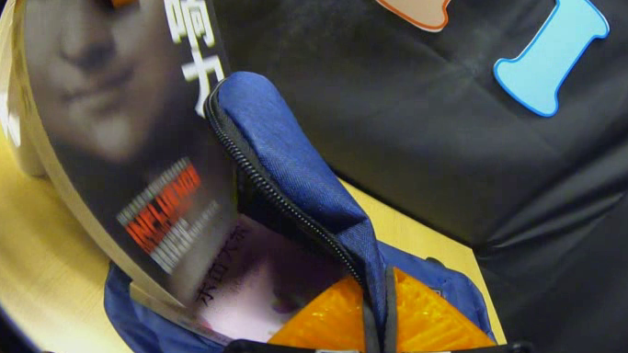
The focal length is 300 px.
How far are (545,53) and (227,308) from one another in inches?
22.81

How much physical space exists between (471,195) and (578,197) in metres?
0.276

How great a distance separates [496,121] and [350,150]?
0.265 metres

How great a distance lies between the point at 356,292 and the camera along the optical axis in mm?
113

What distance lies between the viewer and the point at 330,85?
457 millimetres

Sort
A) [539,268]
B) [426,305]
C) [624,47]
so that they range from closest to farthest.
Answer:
1. [426,305]
2. [624,47]
3. [539,268]

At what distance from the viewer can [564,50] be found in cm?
32.9

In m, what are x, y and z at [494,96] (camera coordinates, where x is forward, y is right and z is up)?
(0.404, 0.296, 0.150)

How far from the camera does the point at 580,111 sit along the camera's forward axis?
37.3 centimetres

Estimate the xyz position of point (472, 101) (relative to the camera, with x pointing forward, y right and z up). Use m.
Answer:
(0.418, 0.258, 0.139)

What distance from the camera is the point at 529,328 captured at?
55.1cm

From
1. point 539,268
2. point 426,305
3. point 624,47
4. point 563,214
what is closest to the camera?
point 426,305

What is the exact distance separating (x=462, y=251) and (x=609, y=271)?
41.5 cm

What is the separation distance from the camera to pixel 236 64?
476mm

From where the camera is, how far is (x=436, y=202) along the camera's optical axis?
531 millimetres

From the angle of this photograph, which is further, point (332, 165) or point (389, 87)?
point (332, 165)

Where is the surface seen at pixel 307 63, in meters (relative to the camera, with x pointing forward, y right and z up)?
(0.446, -0.017, 0.204)

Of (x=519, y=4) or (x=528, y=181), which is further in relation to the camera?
(x=528, y=181)

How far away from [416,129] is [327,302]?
1.380 feet

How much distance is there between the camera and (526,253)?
549mm

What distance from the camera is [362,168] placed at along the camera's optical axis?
52.4cm

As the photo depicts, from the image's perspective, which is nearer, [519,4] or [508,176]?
[519,4]

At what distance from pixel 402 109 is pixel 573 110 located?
34.3 centimetres
